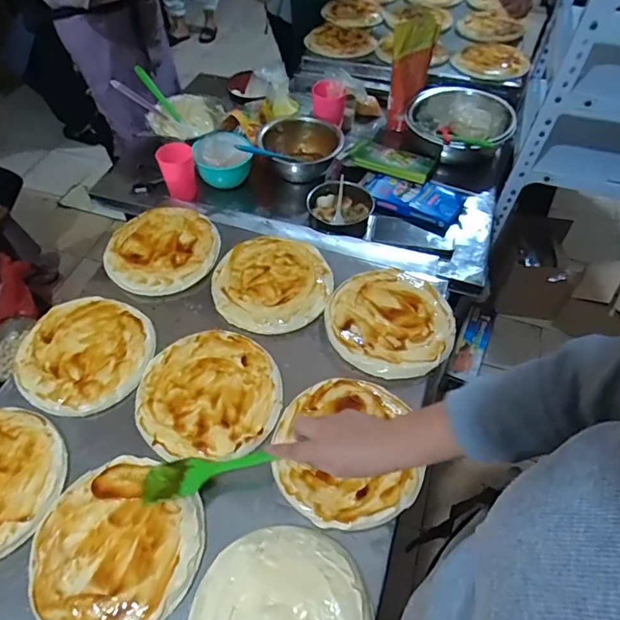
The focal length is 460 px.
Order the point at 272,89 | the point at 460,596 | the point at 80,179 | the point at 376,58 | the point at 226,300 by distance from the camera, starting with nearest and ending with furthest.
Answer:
the point at 460,596, the point at 226,300, the point at 272,89, the point at 376,58, the point at 80,179

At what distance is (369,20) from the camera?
147.4 cm

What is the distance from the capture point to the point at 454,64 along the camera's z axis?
128.6 centimetres

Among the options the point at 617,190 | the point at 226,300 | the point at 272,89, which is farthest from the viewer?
the point at 272,89

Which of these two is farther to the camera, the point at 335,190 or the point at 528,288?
the point at 528,288

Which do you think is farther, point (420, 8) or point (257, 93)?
point (420, 8)

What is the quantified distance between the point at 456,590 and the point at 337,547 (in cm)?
22.8

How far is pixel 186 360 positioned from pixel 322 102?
0.732m

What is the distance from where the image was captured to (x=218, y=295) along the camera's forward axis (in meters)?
0.768

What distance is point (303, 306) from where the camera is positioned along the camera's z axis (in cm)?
76.3

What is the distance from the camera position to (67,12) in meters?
1.164

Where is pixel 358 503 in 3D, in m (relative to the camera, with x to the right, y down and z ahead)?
(0.061, 0.242, 0.578)

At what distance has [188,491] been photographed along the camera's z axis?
1.862 ft

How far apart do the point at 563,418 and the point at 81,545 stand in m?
0.542

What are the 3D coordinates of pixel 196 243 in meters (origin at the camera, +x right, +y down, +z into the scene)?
(-0.205, -0.120, 0.830)

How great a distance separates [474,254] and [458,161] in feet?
0.932

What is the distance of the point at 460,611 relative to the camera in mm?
332

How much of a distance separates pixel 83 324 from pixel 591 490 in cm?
71.0

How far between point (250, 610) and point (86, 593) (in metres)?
0.185

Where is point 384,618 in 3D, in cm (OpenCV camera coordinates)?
(17.3, 72.1, 108.0)

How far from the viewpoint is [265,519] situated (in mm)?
581

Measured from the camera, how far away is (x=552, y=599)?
21.5cm
